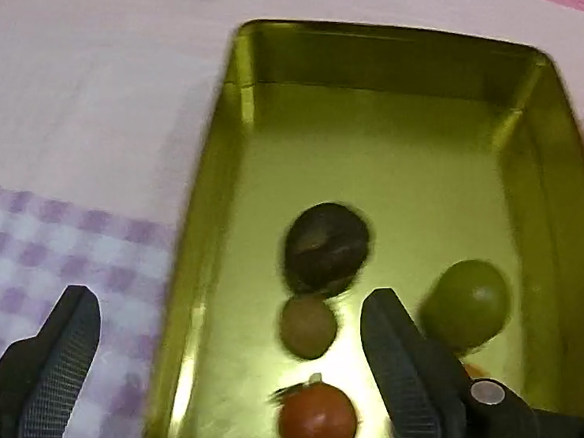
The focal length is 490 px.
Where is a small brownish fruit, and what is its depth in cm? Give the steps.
Location: (308, 325)
Edges: (277, 328), (338, 328)
Size in the image = 338 − 277 = 61 px
Physical size ≈ 2.4 cm
Distance = focal length × physical size ÷ size in the image = 490 × 2.4 ÷ 61 = 19.3 cm
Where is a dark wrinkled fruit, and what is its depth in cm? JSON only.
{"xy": [327, 246], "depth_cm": 19.2}
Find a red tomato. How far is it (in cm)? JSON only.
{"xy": [318, 421], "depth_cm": 15.3}
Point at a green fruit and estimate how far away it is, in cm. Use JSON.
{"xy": [469, 302], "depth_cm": 16.6}
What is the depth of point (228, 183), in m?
0.237
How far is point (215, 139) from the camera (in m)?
0.213
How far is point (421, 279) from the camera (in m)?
0.203
